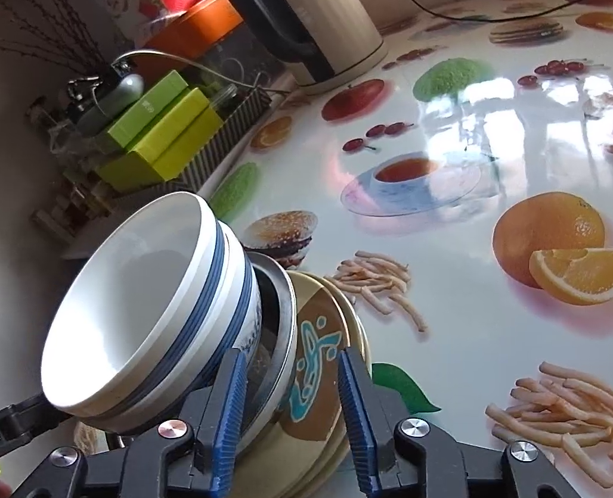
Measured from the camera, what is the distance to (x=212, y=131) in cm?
55.1

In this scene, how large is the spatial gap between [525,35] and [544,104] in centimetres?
15.5

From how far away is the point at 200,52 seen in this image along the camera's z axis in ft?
1.79

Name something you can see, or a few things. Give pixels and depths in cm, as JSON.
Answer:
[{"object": "steel bowl", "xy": [284, 312], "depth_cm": 14.7}, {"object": "glossy fruit-print cloth", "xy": [556, 157], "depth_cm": 18.9}, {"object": "white kettle", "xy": [318, 12], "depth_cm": 38.7}]

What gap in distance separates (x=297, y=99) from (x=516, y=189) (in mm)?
389

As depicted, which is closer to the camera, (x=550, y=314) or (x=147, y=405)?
(x=147, y=405)

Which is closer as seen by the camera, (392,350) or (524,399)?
(524,399)

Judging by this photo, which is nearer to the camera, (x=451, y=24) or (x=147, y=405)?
(x=147, y=405)

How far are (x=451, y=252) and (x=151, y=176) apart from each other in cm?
46.3

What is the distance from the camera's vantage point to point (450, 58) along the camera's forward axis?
0.35 meters

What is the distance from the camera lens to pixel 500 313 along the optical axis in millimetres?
156

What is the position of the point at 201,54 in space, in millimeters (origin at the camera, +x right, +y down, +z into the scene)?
(-177, -338, 550)

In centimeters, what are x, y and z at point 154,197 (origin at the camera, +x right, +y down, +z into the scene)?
(-24.7, -8.6, 55.8)

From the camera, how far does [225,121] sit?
0.52 meters

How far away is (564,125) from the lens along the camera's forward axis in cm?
19.9

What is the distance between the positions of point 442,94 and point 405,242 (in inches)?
6.97

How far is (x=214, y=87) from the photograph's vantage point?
0.59m

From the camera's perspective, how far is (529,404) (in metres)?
0.12
